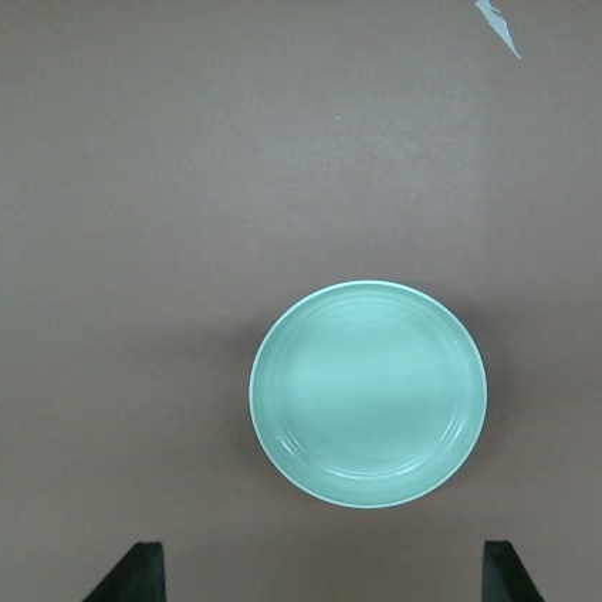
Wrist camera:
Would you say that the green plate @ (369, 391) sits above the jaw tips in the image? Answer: Yes.
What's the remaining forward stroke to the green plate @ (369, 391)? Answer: The green plate is 0.315 metres ahead.
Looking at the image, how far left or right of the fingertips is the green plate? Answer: 0.019 metres to the right or so.
